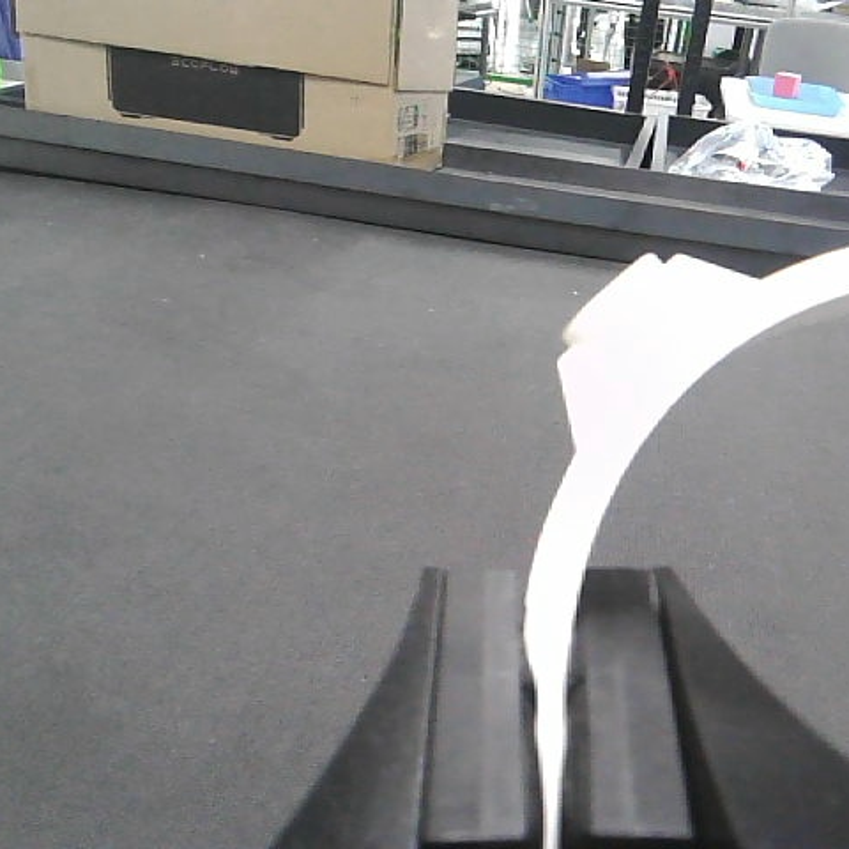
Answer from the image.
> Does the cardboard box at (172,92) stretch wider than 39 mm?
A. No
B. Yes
B. Yes
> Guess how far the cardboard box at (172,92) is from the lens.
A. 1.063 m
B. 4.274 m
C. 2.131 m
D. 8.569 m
A. 1.063 m
